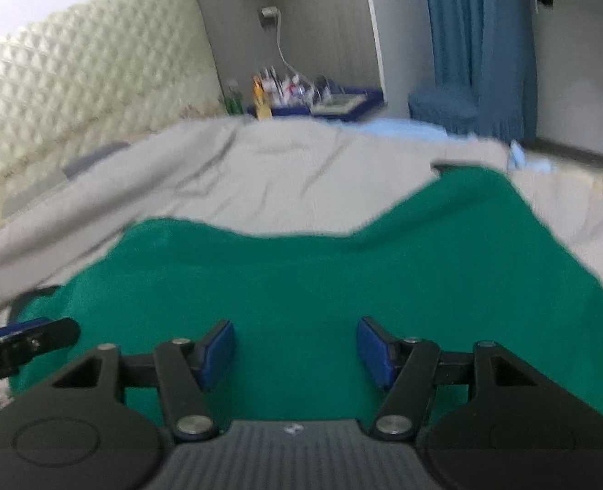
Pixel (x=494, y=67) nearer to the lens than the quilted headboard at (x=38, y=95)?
no
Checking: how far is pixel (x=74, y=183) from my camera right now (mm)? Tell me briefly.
From the lens, pixel (x=74, y=183) is about 546 mm away.
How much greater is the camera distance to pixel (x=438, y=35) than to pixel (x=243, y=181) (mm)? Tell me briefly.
Along the optical axis, pixel (x=438, y=35) is offset behind pixel (x=243, y=181) by 1104 mm.
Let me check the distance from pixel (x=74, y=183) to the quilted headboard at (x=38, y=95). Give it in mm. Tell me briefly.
The distance separating pixel (x=74, y=183) and the quilted headboard at (x=38, y=95) is roughly 446 mm.
